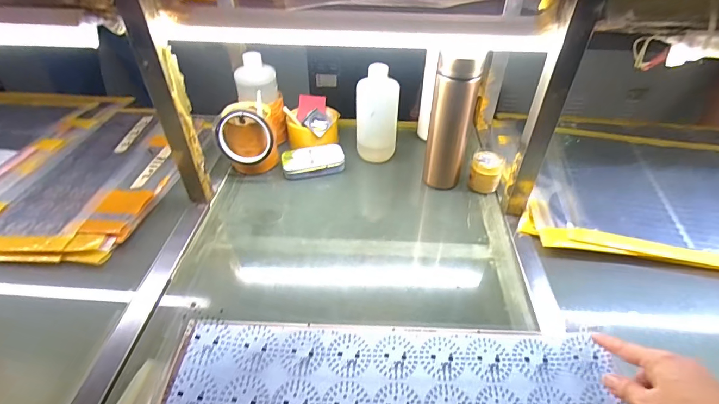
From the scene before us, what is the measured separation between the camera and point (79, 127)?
74.5cm

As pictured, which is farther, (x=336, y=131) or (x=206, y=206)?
(x=336, y=131)

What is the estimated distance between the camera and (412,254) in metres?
0.544

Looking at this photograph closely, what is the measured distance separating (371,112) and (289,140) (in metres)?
0.198

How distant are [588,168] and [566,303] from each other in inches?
12.98

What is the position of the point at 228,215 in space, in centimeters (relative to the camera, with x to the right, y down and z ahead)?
(-21.2, 2.2, 61.7)

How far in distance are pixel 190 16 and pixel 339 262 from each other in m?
0.380

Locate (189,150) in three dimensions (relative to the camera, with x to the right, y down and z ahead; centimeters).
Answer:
(-24.7, -7.6, 55.6)

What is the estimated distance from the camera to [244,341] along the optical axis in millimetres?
423

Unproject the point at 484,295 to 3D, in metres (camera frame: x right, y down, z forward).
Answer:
(0.163, 0.122, 0.495)

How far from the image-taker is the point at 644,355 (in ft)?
1.165

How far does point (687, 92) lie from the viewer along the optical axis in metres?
1.793

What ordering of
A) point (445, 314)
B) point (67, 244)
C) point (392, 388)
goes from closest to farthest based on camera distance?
point (392, 388), point (445, 314), point (67, 244)

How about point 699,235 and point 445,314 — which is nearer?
point 445,314

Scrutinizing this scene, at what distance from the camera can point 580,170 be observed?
0.706 meters

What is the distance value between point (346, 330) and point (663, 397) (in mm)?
301

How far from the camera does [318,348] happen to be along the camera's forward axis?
43.2 centimetres

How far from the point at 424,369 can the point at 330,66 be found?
1.601 metres

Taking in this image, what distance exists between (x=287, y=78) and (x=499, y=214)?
1.344 metres

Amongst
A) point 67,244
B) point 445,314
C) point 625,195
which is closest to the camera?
point 445,314

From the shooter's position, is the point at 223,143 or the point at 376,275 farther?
the point at 223,143

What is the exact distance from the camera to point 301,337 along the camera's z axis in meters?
0.439

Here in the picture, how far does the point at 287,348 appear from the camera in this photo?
429 mm
